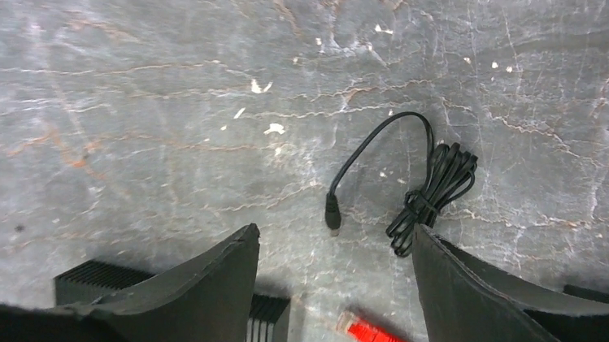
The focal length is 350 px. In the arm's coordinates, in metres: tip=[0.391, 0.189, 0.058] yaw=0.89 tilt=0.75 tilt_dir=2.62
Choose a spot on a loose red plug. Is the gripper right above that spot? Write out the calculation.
Loose red plug: at (378, 340)
Going straight down, the gripper lands at: (349, 209)
Offset right in the picture: about 0.017 m
Offset up in the picture: about -0.074 m
Picture right, in the arm's axes = (cos(yaw), sin(yaw)) = (cos(0.89), sin(0.89)) = (0.629, 0.777)
Picture up, in the arm's axes = (-sin(yaw), cos(yaw)) = (-0.777, 0.629)
Move = offset right * picture right + offset up * picture up = 0.017 * (0.629, 0.777) + (-0.074) * (-0.777, 0.629) = (0.068, -0.033) m
Target = tip + move = (0.391, 0.189) + (0.068, -0.033) = (0.459, 0.156) m
Distance to move = sqrt(0.068^2 + (-0.033)^2) = 0.076 m
Lined up (within 0.02 m)? 0.076 >= 0.02, so no
